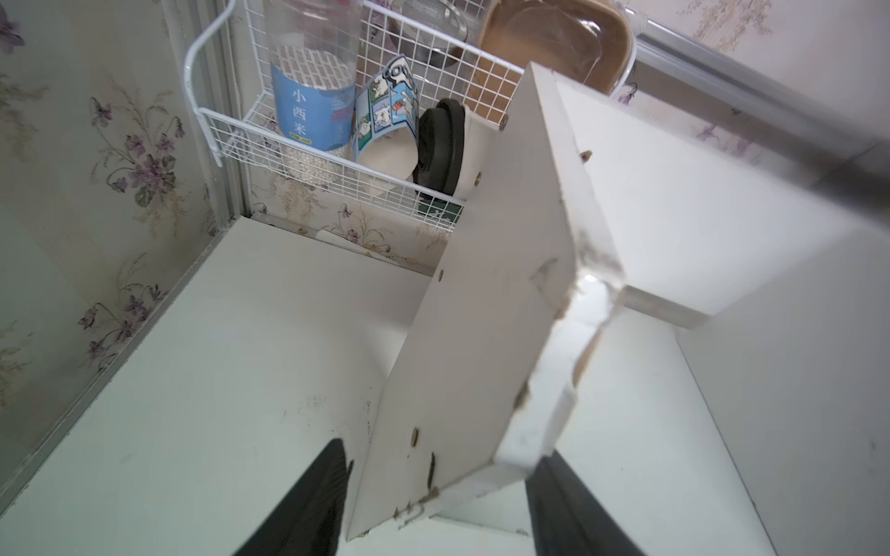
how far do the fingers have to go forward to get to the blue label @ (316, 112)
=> 192 mm or so.
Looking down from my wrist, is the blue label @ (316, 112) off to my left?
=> Yep.
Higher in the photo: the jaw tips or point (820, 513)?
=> In the photo, the jaw tips appear higher than point (820, 513).
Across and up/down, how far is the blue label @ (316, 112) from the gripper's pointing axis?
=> The gripper should go 90 mm to the left and 84 mm up.
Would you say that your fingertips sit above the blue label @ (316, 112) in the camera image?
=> Nope.
